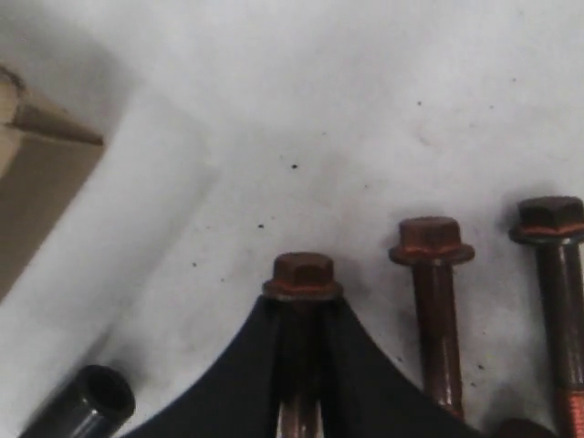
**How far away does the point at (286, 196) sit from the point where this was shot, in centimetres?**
12.2 cm

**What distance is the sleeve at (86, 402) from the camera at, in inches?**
4.4 in

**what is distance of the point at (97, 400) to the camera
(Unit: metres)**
0.114 m

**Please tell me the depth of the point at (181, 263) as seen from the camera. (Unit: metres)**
0.123 m

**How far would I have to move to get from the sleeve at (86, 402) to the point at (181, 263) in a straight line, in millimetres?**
40 mm

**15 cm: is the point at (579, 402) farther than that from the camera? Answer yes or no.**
No

